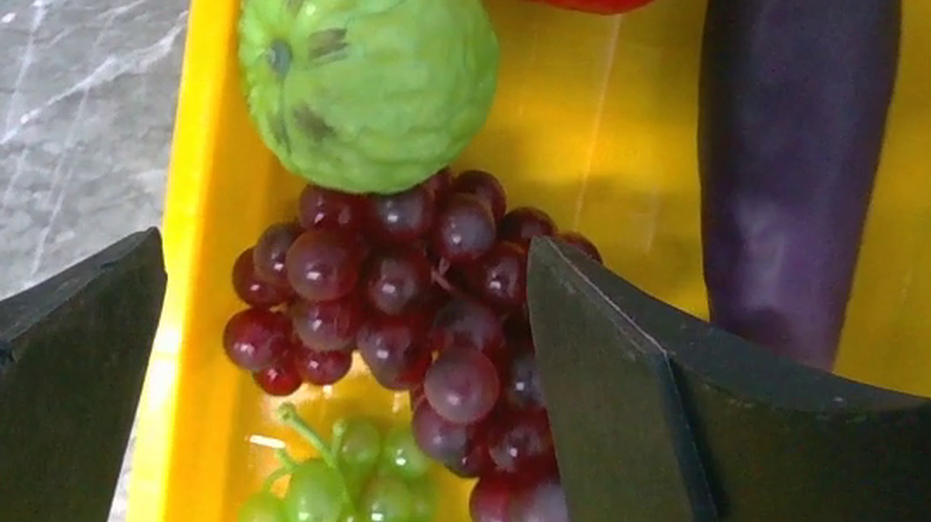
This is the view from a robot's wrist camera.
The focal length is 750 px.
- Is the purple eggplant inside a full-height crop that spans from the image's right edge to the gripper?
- Yes.
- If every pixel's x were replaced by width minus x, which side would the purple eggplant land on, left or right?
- Left.
